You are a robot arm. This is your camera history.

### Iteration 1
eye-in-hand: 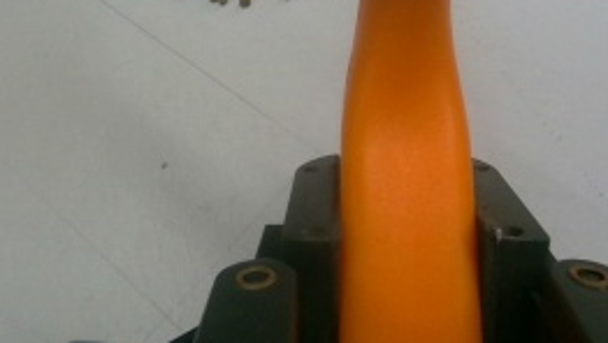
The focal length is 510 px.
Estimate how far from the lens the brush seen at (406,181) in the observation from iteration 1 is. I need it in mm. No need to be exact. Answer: 84
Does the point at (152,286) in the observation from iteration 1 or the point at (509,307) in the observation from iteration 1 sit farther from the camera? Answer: point at (152,286) in the observation from iteration 1

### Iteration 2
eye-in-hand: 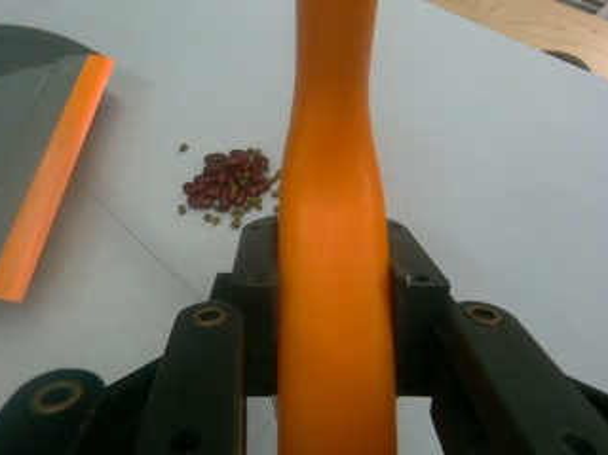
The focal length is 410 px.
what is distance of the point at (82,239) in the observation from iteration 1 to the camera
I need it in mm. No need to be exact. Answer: 223
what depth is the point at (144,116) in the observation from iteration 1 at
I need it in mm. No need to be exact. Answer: 247
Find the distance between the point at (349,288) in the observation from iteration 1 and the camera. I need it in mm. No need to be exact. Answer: 79
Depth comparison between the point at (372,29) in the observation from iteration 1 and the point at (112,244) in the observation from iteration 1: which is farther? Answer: point at (112,244) in the observation from iteration 1
